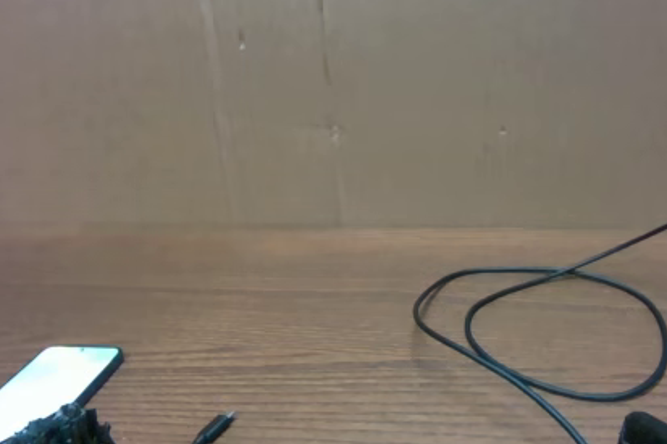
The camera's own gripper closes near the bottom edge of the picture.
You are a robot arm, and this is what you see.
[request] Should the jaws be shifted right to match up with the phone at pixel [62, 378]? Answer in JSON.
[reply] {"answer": false}
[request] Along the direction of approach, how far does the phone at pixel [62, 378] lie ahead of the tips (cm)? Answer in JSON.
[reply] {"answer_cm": 25.4}
